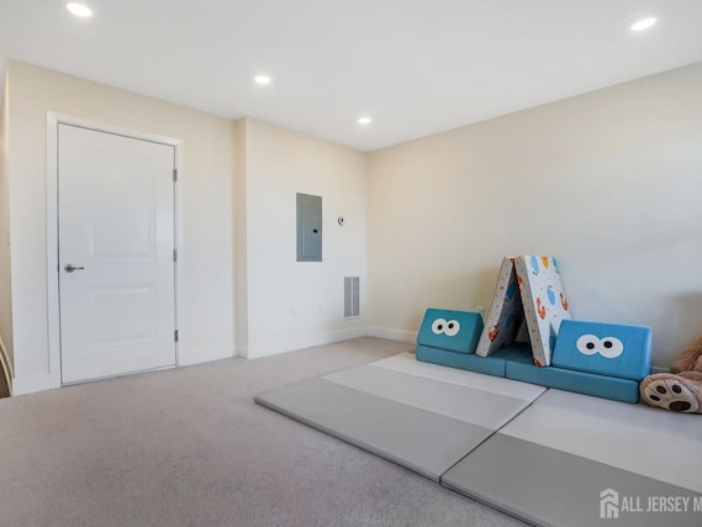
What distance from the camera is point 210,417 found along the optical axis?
2397 millimetres

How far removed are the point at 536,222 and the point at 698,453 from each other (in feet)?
7.75

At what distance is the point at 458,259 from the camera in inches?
173

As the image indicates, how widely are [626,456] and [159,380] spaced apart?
3.23m

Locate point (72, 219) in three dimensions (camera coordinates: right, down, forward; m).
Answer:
(-2.28, -0.36, 2.99)

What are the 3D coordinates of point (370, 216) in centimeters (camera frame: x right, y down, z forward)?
(27, -65, 528)

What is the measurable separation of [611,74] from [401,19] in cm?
201

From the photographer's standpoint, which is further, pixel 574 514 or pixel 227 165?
pixel 227 165

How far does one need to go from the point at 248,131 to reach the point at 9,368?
3050 mm

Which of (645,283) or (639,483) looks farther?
(645,283)

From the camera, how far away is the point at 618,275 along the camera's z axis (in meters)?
3.40

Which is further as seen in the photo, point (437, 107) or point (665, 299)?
point (437, 107)

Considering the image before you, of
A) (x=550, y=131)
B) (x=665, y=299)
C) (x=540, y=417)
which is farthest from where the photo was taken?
(x=550, y=131)

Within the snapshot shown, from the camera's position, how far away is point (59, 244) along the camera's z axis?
2.93 metres

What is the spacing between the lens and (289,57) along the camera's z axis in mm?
2813

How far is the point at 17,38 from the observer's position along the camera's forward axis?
247 cm

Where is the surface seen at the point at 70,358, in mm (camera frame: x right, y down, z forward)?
(-2277, 772, 2965)

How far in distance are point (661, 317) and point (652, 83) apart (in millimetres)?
1963

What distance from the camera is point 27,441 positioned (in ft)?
6.69

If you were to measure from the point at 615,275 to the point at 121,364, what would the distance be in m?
4.43

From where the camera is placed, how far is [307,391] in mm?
2820

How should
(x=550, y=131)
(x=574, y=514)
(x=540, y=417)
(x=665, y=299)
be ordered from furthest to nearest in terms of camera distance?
(x=550, y=131)
(x=665, y=299)
(x=540, y=417)
(x=574, y=514)

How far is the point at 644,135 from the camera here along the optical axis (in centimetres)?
331
